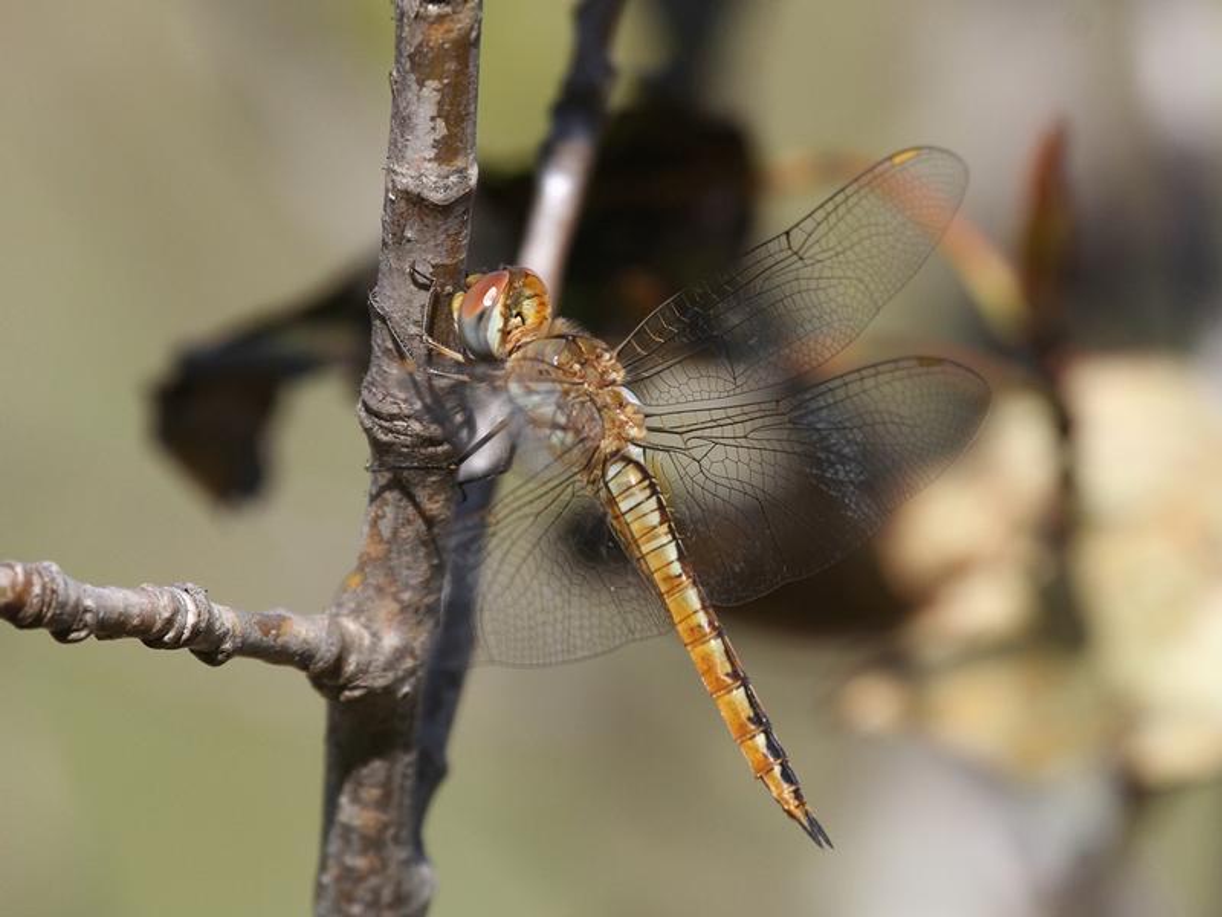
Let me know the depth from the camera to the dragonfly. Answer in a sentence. The distance between the lens and the dragonfly is 0.156 m.
